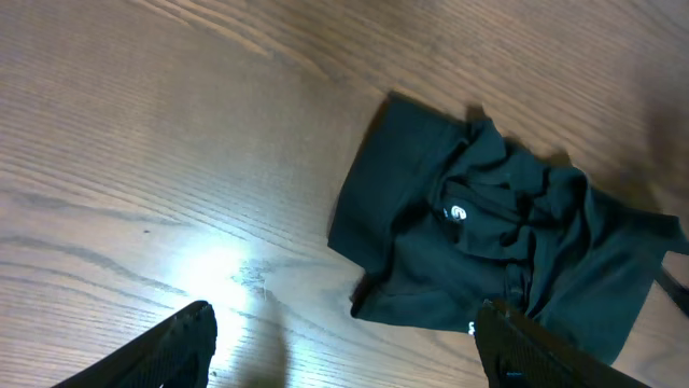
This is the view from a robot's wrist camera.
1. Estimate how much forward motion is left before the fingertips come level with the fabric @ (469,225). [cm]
24.5 cm
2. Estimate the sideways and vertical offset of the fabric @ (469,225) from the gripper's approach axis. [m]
Right by 0.129 m / down by 0.119 m
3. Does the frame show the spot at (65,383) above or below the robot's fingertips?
Below
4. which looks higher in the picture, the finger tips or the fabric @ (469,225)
The fabric @ (469,225)
